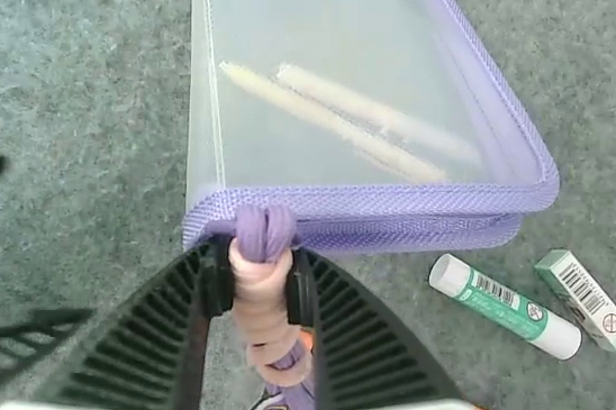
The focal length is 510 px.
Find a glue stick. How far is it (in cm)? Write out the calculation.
Location: (454, 276)
Endpoints: (434, 266), (578, 348)
Span in pixels = √((578 − 434)² + (348 − 266)²) = 166 px
Actual span ≈ 8.3 cm
Depth = focal length × actual span ÷ span in pixels = 510 × 8.3 ÷ 166 = 25.5 cm
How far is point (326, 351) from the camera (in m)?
0.092
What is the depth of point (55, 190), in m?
0.269
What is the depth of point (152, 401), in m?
0.080
